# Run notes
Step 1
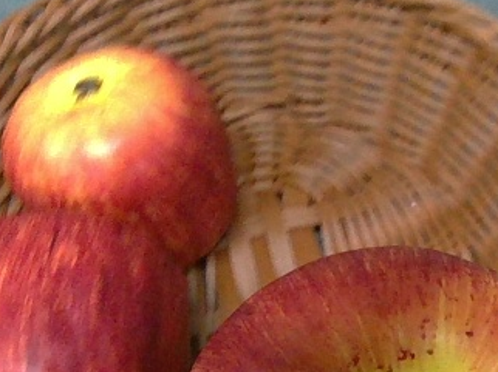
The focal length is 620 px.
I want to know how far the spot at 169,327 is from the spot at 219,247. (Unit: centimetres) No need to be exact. Approx. 7 cm.
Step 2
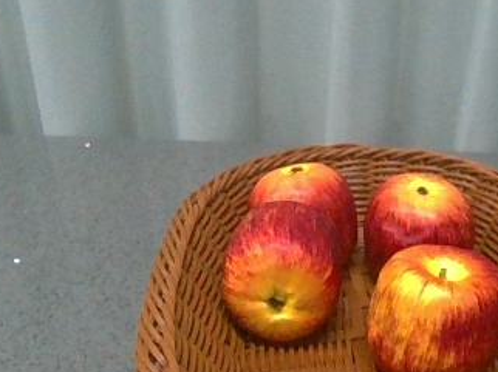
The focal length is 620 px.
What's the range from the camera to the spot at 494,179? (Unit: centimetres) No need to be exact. Approx. 41 cm.
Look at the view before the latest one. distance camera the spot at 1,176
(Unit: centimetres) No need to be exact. Approx. 24 cm.
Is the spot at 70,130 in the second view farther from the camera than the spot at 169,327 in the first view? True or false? True.
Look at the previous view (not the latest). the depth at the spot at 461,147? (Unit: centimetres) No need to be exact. Approx. 22 cm.
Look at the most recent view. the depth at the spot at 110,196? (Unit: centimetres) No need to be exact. Approx. 56 cm.
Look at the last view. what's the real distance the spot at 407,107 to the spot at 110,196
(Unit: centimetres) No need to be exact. Approx. 33 cm.
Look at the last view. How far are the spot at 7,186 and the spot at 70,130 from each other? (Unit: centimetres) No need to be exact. Approx. 15 cm.
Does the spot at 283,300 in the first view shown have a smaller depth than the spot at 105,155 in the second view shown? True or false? True.
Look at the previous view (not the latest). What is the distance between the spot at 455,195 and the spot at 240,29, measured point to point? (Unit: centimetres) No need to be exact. Approx. 11 cm.
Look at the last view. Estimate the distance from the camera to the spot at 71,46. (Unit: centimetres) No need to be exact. Approx. 69 cm.
